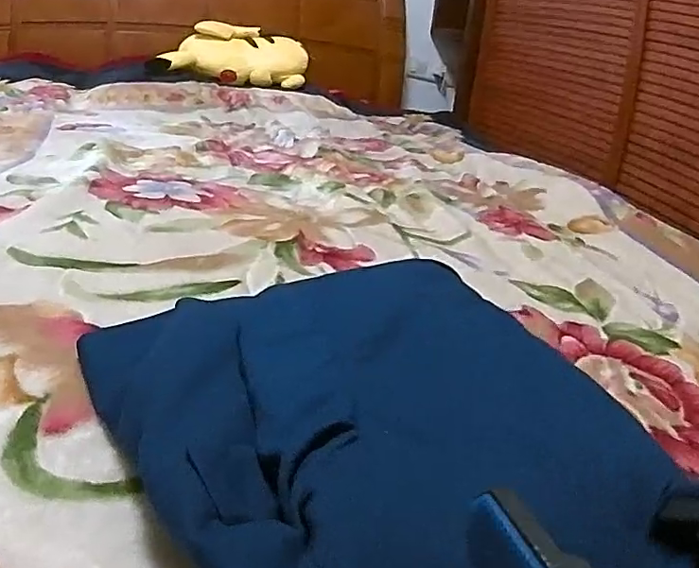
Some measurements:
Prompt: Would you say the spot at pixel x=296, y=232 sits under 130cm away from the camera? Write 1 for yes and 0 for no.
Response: 1

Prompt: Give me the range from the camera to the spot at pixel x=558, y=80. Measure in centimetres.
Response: 138.5cm

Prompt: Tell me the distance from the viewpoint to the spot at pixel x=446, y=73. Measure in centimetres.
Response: 198.4cm

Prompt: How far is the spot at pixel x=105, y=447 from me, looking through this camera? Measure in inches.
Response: 10.7in

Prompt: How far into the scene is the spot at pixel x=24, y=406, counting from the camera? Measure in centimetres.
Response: 28.1cm

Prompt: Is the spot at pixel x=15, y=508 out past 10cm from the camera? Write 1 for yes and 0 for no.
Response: 1

